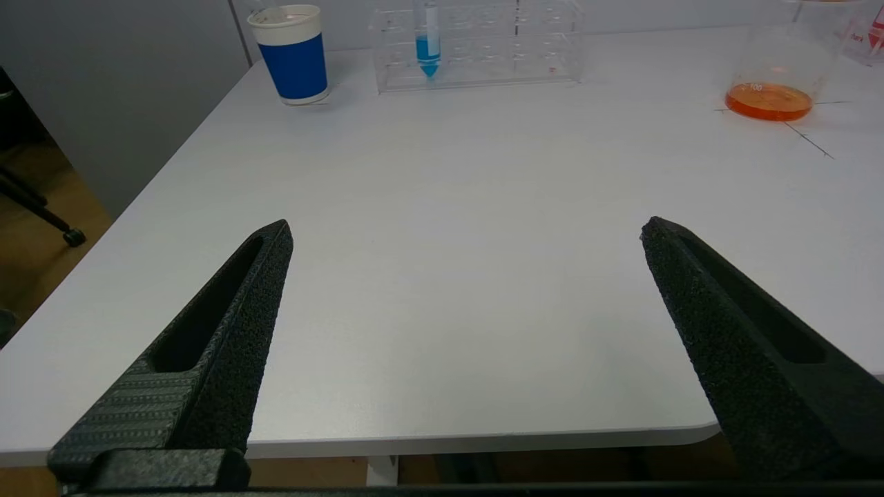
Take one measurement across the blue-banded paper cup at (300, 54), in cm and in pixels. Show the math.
Physical size ≈ 6.5 cm
Edge pixels: (263, 58), (323, 52)
Size in pixels = √((323 - 263)² + (58 - 52)²) = 60 px
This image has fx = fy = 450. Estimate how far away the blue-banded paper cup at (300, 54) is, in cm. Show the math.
Distance from the camera = focal length · physical size / size in pixels = 450 · 6.5 / 60 = 48.8 cm
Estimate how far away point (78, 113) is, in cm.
81.6
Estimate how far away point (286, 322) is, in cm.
27.2
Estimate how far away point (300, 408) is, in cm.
22.8
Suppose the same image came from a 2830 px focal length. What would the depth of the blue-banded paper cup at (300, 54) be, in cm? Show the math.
Distance from the camera = focal length · physical size / size in pixels = 2830 · 6.5 / 60 = 306.6 cm
